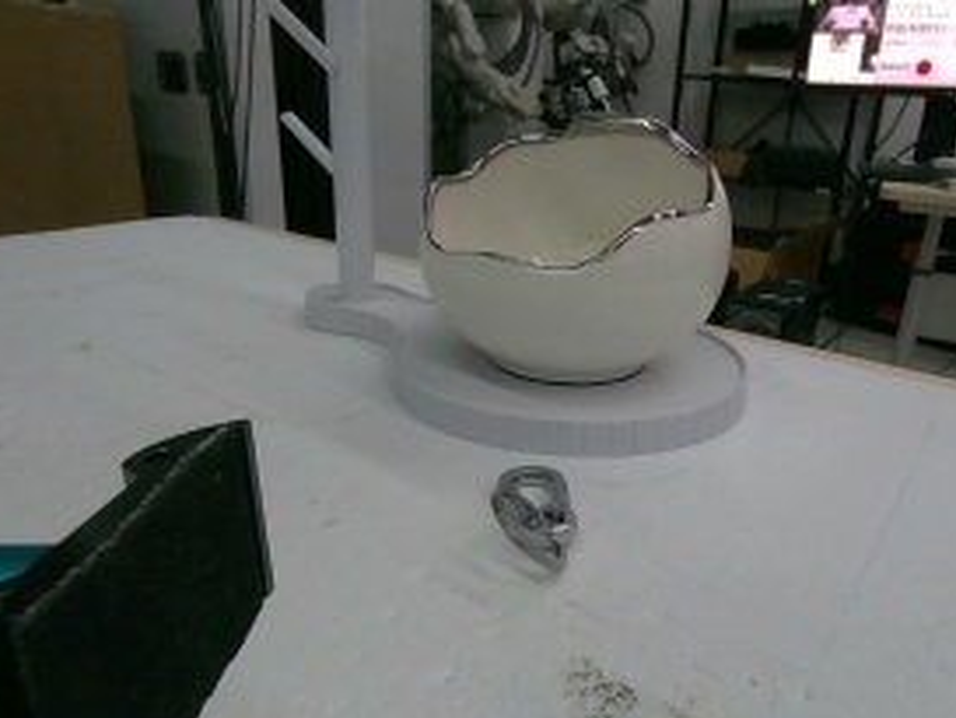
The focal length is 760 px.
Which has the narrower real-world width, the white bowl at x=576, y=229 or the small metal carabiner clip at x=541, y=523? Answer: The small metal carabiner clip.
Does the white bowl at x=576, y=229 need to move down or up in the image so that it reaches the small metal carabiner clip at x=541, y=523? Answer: Down.
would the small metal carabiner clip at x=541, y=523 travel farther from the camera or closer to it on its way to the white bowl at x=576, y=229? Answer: Farther.
